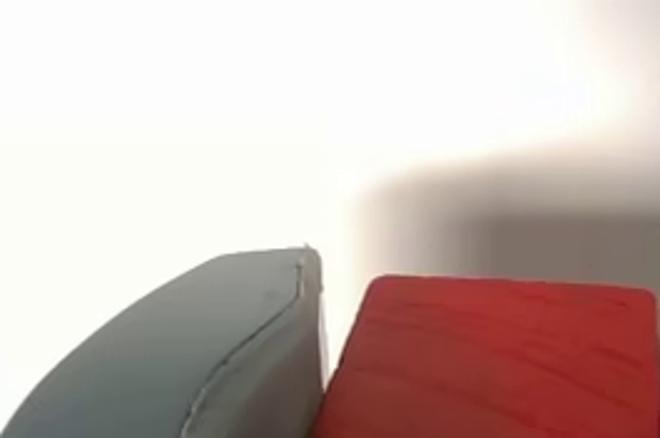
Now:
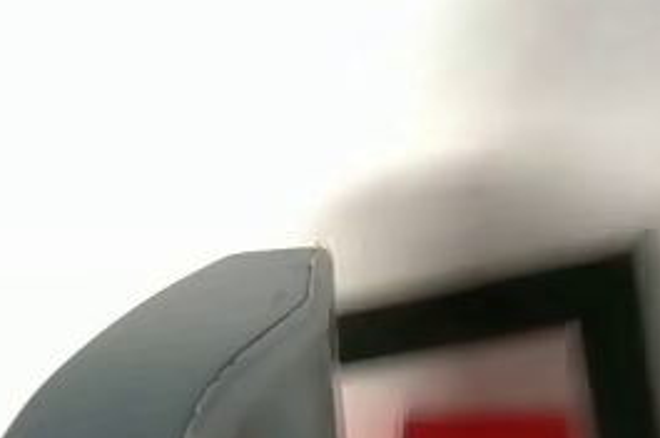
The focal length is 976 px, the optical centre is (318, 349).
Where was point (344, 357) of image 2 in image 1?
hidden
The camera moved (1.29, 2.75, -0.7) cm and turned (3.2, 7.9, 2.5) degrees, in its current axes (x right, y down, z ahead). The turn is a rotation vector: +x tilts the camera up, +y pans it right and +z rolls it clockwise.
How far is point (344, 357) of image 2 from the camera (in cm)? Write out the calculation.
Match in image 1: hidden, so can't triangulate
Depth ≈ 23.0 cm
